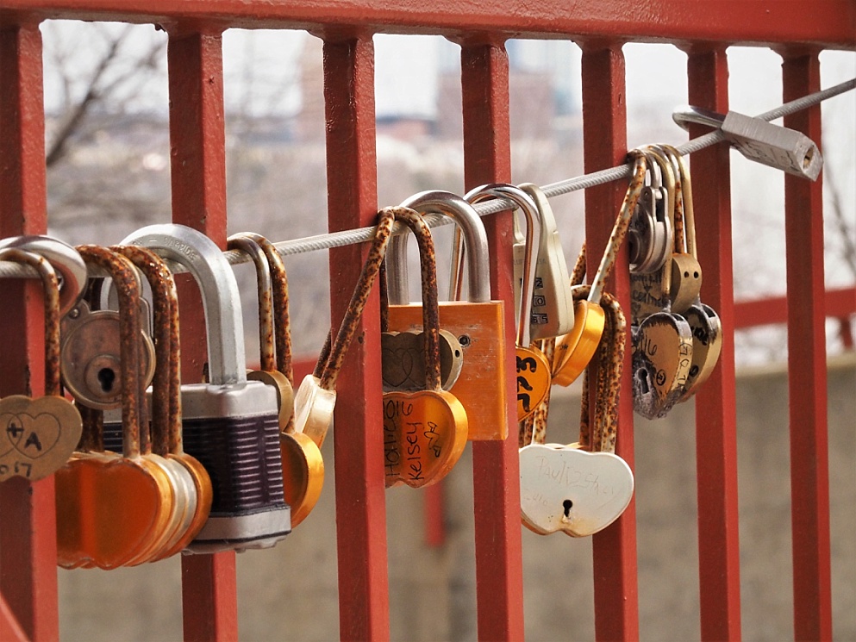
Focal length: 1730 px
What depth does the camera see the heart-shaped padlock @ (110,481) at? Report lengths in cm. 45.5
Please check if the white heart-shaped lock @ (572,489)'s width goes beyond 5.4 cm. Nope
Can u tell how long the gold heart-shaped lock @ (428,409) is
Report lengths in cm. 8.1
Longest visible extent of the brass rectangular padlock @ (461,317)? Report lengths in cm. 7.9
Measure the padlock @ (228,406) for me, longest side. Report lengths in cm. 8.8
